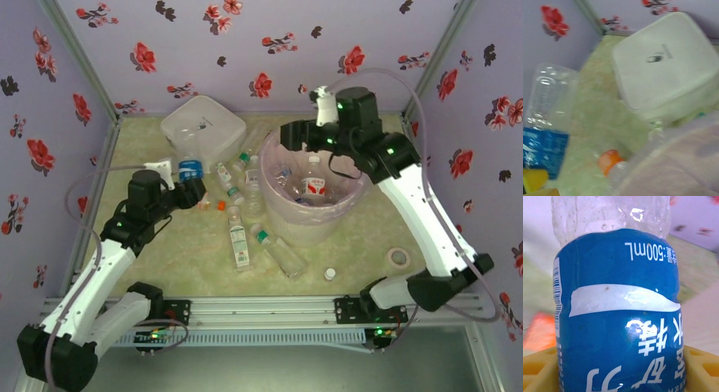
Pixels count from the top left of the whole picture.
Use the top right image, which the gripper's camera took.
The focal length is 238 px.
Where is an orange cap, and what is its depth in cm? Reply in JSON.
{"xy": [609, 161], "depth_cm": 50.4}
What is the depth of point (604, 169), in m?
0.50
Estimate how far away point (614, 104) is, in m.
0.67
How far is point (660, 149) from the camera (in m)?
0.20
